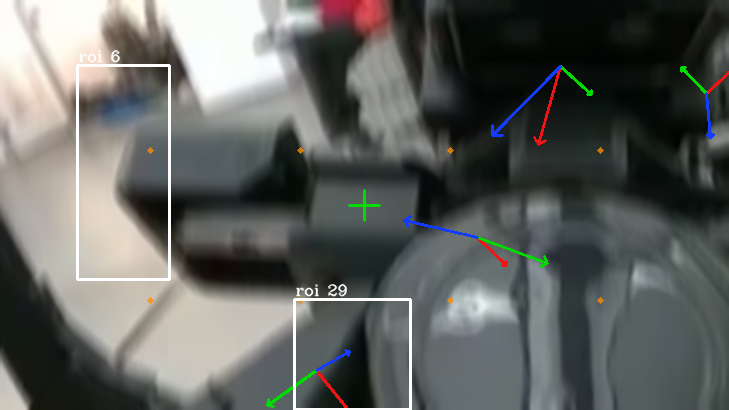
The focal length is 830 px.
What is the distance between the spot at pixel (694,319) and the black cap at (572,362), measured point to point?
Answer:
Approx. 0.014 m.
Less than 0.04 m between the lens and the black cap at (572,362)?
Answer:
Nope.
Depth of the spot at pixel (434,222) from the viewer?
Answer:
Approx. 0.169 m.
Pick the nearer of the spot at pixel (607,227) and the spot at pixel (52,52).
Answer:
The spot at pixel (607,227).
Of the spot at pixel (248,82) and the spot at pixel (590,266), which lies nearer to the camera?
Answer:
The spot at pixel (590,266).
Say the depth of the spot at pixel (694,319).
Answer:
Approx. 0.083 m.
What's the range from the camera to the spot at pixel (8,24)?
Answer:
Approx. 5.210 m.
